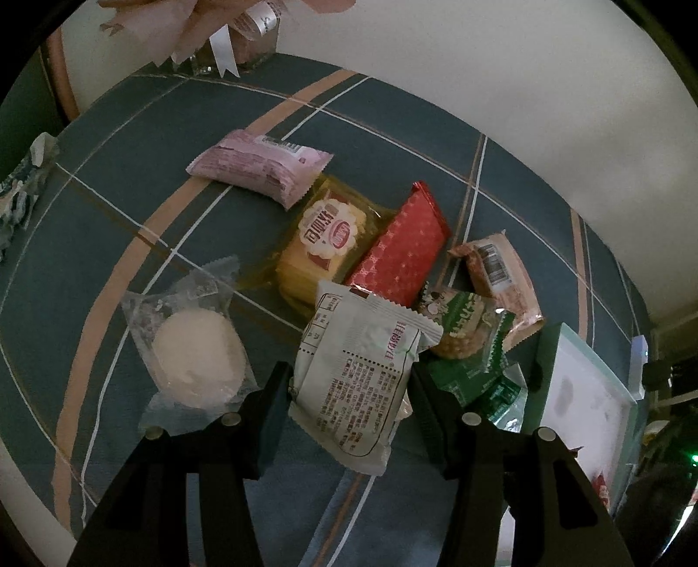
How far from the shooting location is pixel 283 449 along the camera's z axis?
0.147 meters

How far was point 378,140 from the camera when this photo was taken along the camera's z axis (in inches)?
9.95

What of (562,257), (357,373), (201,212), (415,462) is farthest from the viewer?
(562,257)

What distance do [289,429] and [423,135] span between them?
33.5cm

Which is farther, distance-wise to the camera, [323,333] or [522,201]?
[522,201]

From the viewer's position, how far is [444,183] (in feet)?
0.824

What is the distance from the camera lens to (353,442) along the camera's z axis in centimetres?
10.0

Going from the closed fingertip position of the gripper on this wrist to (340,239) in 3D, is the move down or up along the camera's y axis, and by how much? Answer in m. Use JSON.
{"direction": "up", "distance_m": 0.071}

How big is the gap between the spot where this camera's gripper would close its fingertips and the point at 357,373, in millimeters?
22

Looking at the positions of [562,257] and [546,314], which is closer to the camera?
[546,314]

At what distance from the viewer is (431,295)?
18.7 centimetres

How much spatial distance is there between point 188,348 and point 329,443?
3.35 inches

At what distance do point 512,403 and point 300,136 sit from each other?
29.9 centimetres

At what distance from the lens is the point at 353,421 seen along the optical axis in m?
0.103

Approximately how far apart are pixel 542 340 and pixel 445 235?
0.466ft

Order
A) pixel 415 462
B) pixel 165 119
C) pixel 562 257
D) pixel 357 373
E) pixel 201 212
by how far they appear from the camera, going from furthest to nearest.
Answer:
pixel 562 257 > pixel 165 119 > pixel 201 212 > pixel 415 462 > pixel 357 373

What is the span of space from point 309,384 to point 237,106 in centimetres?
31.4

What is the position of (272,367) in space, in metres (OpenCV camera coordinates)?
(-0.049, 0.043, 0.163)

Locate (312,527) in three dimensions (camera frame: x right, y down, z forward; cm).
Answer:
(-2.4, 15.5, 13.1)

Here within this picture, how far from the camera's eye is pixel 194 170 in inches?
7.09

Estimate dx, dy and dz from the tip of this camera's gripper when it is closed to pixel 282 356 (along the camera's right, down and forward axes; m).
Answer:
(-0.042, 0.002, 0.036)

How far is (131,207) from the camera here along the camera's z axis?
172mm

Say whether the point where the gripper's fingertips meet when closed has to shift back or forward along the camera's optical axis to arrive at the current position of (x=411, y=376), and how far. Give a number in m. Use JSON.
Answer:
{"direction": "back", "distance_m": 0.020}

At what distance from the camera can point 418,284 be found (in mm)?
192

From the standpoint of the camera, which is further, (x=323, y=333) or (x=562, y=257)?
(x=562, y=257)

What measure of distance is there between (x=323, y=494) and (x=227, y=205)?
226 millimetres

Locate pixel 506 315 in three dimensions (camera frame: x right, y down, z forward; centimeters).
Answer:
(11.6, 1.2, 17.2)
